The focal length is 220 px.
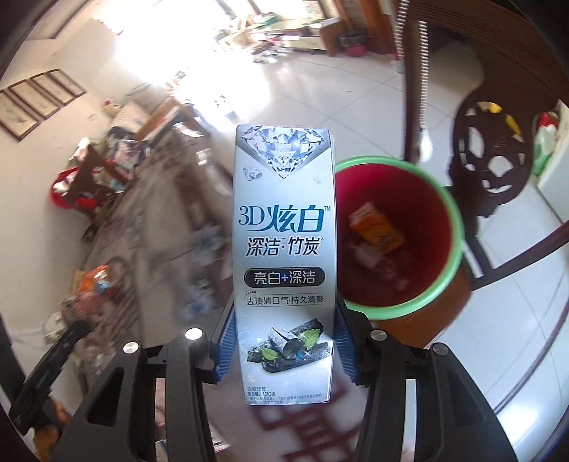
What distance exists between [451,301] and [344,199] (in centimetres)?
34.8

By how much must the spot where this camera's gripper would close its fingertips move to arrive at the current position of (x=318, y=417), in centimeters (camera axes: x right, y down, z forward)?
(3.0, 13.1, 2.4)

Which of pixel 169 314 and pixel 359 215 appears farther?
pixel 359 215

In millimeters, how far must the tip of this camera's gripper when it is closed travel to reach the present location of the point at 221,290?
148

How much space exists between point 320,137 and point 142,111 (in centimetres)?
341.2

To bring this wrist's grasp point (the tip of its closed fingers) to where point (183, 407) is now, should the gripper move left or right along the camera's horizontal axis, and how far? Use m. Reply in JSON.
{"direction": "left", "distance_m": 0.029}

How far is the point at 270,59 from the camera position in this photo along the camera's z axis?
2240 mm

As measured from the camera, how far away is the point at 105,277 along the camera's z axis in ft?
1.281

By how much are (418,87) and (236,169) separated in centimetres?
39.7

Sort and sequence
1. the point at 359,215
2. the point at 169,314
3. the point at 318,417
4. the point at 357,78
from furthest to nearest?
the point at 357,78 > the point at 359,215 > the point at 169,314 > the point at 318,417

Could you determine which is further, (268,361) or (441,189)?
(441,189)

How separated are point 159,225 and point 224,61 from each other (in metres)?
4.401

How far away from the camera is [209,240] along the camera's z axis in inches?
11.42

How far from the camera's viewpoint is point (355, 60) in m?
1.495

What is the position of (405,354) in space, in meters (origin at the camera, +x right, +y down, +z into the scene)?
(0.044, 0.042, 0.064)

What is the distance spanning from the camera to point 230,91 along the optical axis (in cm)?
221.4

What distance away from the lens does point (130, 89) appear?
211.0 centimetres

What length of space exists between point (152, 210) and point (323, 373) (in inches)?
17.77

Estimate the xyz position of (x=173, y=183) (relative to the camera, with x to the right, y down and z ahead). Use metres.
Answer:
(-0.230, -0.116, 0.400)

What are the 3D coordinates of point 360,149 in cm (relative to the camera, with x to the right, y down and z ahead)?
(43.3, -51.6, 112.2)

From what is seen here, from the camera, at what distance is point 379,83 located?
126.0 cm

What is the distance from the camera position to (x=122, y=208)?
0.516 meters

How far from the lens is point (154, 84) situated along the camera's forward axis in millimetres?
2240

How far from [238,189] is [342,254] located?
1.253 ft

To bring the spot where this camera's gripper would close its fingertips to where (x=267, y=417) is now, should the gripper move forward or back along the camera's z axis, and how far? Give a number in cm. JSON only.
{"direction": "forward", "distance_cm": 4.2}

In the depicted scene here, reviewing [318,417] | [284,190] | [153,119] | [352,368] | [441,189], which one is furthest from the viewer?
[153,119]

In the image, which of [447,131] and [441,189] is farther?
[447,131]
